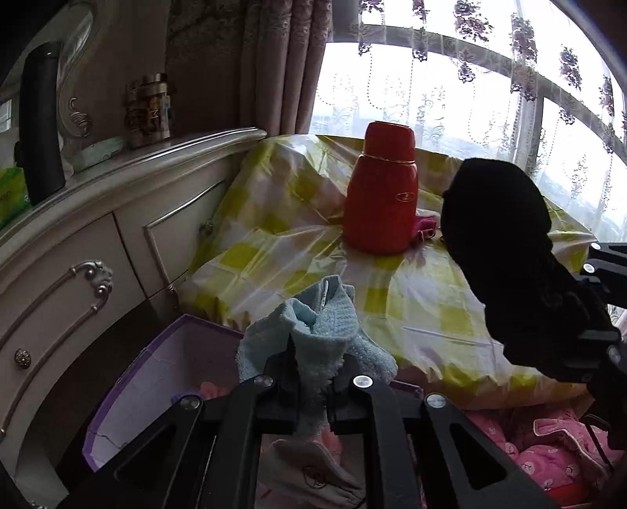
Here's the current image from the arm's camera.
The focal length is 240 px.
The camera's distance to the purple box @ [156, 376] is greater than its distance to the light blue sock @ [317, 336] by 15.7 cm.
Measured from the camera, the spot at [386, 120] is 61.4 cm away.
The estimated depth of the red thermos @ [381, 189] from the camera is 35.9 cm.
